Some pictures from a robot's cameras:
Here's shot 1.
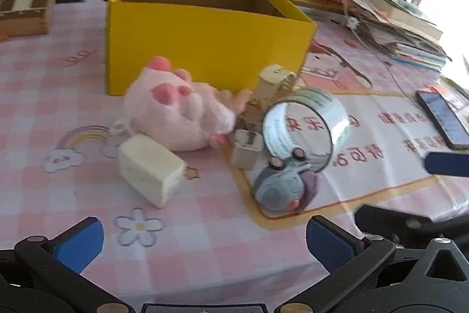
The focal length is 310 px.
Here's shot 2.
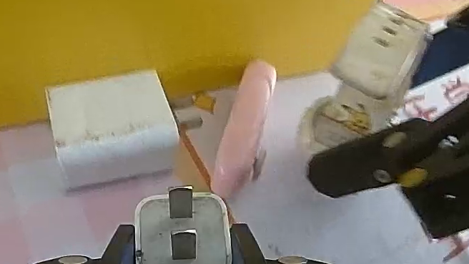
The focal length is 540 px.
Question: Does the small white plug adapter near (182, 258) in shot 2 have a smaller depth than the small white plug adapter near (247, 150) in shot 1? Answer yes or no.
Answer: Yes

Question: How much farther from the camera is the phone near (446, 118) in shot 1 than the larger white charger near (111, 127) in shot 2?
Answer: 25.8 cm

